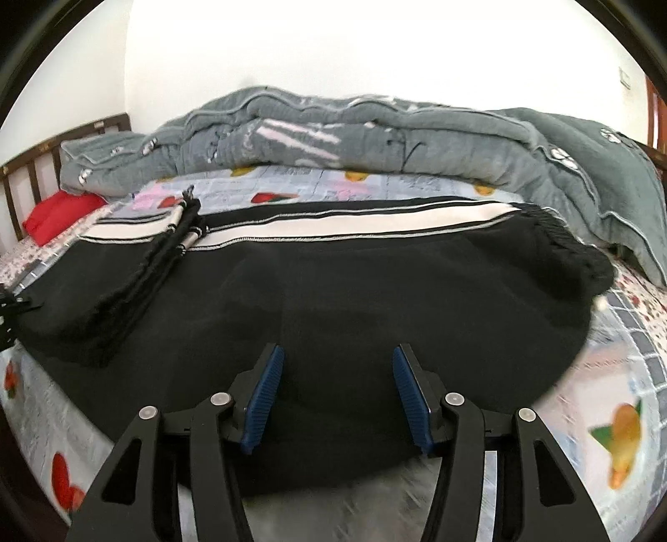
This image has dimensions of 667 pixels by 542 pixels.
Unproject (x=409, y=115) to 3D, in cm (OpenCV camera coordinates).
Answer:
(12.9, -30.5, 38.2)

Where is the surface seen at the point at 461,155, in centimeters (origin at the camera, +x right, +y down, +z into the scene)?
(21.9, -22.8, 37.8)

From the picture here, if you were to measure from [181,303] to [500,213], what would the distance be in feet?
1.00

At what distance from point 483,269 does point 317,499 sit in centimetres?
19.1

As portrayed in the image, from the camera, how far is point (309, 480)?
8.5 centimetres

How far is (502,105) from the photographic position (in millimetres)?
505

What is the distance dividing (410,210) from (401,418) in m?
0.22

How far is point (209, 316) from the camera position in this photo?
0.14 meters

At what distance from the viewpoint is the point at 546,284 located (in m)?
0.15

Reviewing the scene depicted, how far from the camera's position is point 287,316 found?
14.9 cm

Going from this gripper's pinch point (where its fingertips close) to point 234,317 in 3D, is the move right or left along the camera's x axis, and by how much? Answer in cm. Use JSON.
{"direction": "left", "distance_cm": 6.3}

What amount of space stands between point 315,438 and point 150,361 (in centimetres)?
10.8

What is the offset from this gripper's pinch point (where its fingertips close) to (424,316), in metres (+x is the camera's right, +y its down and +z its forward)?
(0.050, -0.017, 0.018)

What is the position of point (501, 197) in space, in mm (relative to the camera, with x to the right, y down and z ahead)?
(299, -158, 383)

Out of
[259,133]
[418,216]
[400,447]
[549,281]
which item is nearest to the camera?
[400,447]

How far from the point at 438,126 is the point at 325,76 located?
1.501 feet

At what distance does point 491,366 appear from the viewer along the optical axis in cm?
11.4

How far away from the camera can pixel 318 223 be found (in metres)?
0.26

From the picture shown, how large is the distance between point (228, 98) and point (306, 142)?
315mm

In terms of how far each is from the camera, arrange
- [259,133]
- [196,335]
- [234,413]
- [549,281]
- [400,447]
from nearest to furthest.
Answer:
[234,413]
[400,447]
[196,335]
[549,281]
[259,133]

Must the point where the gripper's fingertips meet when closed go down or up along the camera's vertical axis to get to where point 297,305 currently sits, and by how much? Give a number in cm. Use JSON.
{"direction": "up", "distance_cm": 2.3}

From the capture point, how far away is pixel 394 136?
392 millimetres

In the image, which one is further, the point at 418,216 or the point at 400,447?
the point at 418,216

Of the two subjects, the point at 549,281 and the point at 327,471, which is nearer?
the point at 327,471

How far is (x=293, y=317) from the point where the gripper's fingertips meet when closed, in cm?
3.8

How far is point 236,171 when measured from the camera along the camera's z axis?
483 millimetres

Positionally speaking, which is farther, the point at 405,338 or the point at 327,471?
the point at 405,338
